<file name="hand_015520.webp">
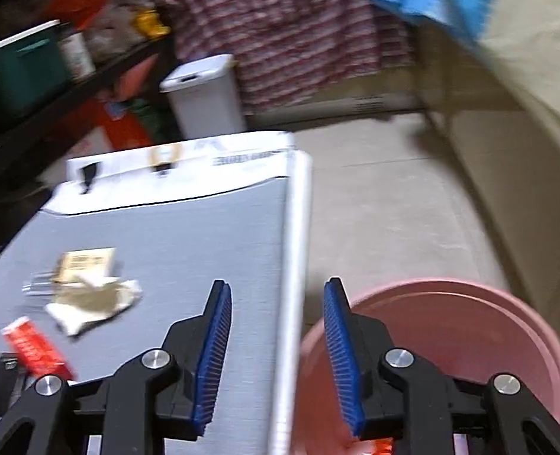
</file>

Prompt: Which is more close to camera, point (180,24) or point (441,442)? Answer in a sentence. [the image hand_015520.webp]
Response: Point (441,442) is in front.

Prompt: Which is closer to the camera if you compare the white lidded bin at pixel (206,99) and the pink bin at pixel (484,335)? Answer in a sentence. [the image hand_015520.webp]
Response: It looks like the pink bin is nearer.

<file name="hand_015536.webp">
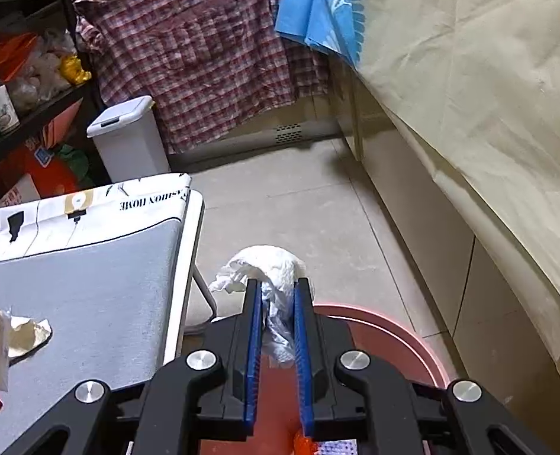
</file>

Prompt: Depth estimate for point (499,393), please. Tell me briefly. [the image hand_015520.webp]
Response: Maybe 6.4 cm.

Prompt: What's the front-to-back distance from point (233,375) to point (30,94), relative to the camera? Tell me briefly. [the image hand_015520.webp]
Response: by 30.1 cm

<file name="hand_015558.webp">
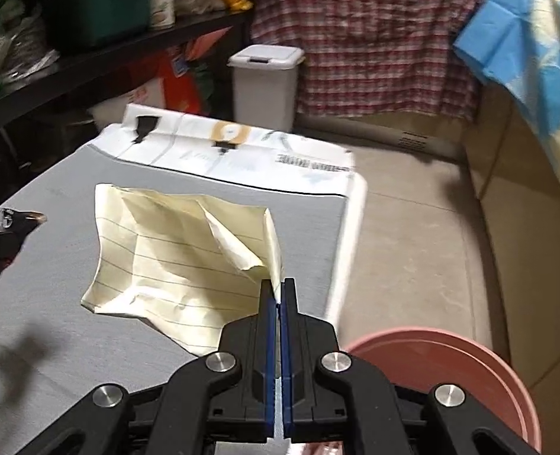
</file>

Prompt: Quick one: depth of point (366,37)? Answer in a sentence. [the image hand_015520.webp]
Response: It's 102.2 cm away.

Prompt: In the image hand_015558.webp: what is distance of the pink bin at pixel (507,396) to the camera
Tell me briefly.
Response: 30.5 cm.

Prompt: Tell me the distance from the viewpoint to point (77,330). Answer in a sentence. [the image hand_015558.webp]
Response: It's about 29.6 cm away.

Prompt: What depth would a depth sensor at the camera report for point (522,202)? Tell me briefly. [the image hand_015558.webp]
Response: About 61.0 cm.

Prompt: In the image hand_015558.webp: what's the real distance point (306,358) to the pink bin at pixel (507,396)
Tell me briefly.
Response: 36.1 cm

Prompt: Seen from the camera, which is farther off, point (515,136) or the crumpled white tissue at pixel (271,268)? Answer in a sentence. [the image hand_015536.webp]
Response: It would be point (515,136).

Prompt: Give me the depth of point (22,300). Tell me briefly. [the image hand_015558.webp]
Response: 30.7 cm.

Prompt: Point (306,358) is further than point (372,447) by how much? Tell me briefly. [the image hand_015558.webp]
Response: Approximately 3.0 cm.

